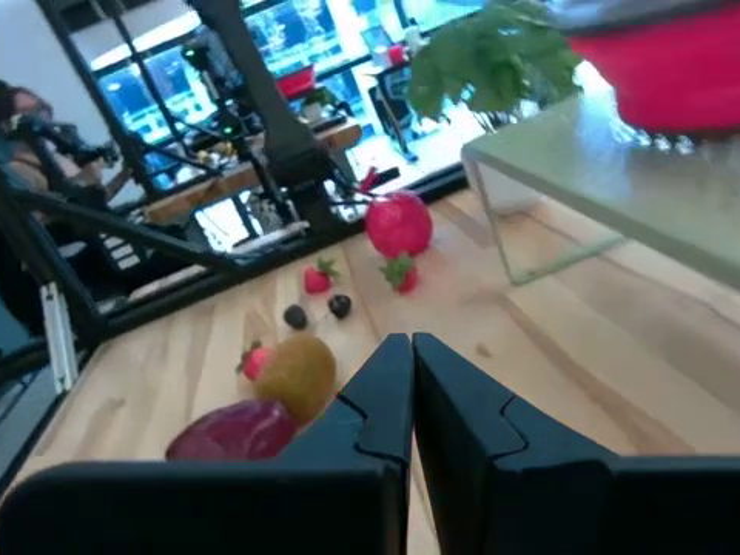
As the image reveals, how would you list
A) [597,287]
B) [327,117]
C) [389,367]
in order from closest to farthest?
[389,367] < [597,287] < [327,117]

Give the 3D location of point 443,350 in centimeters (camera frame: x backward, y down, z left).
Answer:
(-9.4, 1.4, -1.4)

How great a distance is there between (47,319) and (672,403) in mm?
700

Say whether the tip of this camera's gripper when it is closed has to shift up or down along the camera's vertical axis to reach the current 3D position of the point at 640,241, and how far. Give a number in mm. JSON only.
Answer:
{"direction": "up", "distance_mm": 33}

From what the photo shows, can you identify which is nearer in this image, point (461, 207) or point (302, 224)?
point (461, 207)

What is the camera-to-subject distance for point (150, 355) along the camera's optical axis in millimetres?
620

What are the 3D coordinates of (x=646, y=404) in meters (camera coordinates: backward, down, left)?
(-0.293, 0.075, -0.163)

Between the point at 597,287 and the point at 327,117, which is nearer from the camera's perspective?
the point at 597,287

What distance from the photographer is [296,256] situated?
723 mm

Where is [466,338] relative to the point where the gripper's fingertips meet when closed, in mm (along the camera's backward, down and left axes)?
(-304, 32, -68)

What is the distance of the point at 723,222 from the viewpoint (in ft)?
0.60

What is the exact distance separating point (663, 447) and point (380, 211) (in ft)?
1.26

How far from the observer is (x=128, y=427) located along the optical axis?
0.48m

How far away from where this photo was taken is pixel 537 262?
473 millimetres

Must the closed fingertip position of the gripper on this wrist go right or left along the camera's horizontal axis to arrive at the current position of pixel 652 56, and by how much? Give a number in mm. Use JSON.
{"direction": "right", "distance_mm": 113}

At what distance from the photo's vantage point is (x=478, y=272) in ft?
1.64

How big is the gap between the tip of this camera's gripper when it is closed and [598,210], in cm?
16.9

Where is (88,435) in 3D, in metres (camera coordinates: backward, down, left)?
(-0.497, 0.157, 0.279)

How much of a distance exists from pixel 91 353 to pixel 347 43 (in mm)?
4105

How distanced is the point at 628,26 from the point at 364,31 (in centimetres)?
444.3

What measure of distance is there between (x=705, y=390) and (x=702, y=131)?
147 millimetres

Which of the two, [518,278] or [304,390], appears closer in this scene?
[304,390]

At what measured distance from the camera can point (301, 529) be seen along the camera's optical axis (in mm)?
35

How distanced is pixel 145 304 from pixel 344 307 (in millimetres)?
367

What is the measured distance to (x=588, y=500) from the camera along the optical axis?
3.8cm

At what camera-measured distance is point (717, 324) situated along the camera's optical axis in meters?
0.33

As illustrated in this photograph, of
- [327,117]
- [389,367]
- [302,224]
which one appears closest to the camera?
[389,367]
